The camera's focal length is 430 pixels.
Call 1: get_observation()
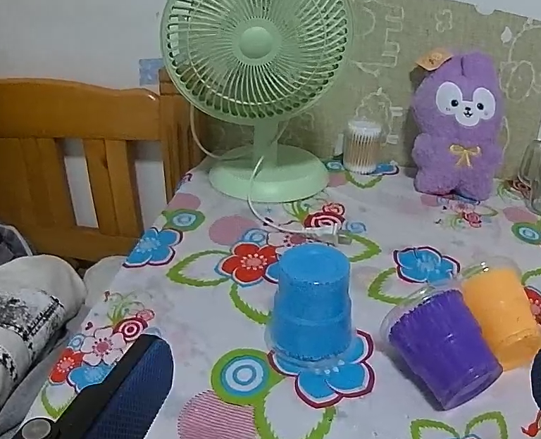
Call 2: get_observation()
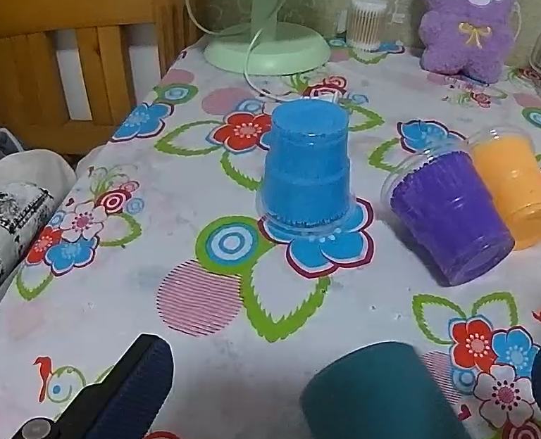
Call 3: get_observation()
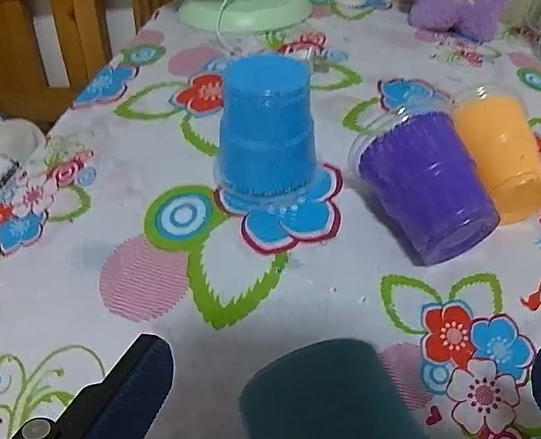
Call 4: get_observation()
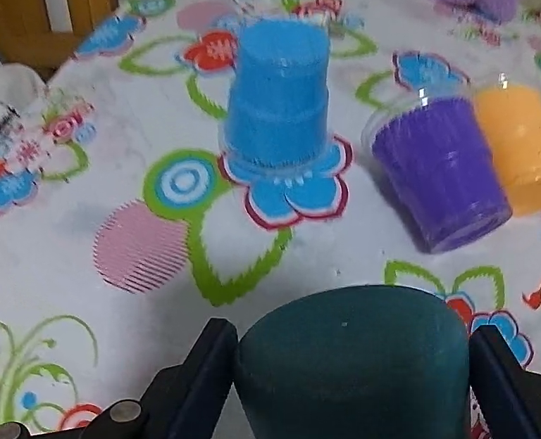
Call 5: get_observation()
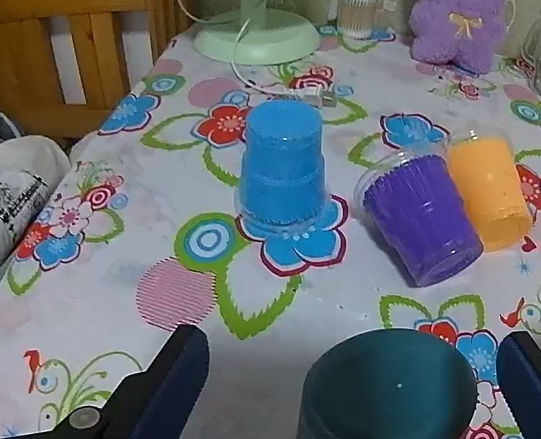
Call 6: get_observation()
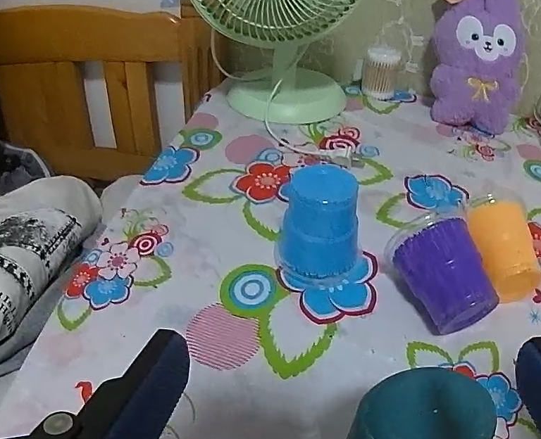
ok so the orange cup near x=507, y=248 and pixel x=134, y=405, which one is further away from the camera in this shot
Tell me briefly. The orange cup near x=507, y=248 lies farther out.
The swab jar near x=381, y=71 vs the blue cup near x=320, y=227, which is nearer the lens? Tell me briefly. The blue cup is closer.
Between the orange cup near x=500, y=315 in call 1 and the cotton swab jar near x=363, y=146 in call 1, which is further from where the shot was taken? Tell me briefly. It's the cotton swab jar.
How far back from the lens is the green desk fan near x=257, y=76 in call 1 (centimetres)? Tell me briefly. Maybe 46.3 centimetres.
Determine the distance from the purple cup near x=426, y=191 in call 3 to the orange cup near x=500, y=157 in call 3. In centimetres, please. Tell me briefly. That's roughly 6.6 centimetres.
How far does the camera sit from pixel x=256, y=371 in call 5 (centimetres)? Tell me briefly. Maybe 25.4 centimetres.
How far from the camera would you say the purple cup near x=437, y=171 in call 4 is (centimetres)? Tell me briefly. The purple cup near x=437, y=171 in call 4 sits about 21.8 centimetres away.
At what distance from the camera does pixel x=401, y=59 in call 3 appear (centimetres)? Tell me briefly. Roughly 43.9 centimetres.
